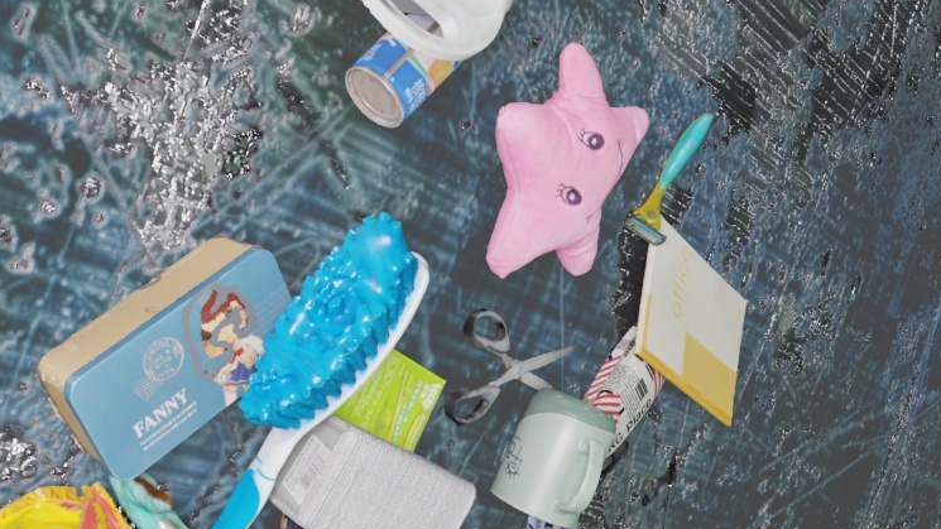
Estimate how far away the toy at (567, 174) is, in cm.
94.5
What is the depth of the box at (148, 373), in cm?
76.2
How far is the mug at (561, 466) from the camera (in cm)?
102.3
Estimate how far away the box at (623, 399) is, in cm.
111.9
